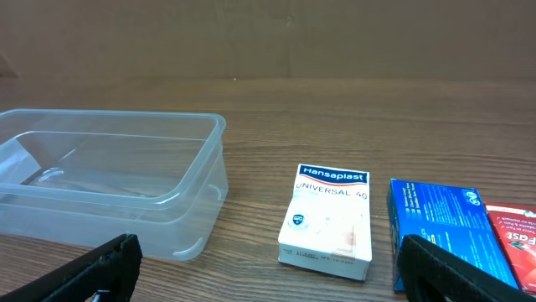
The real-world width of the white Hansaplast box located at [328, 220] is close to 3 inches.
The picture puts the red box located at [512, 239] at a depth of 9 inches.
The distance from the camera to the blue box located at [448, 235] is 9 inches.
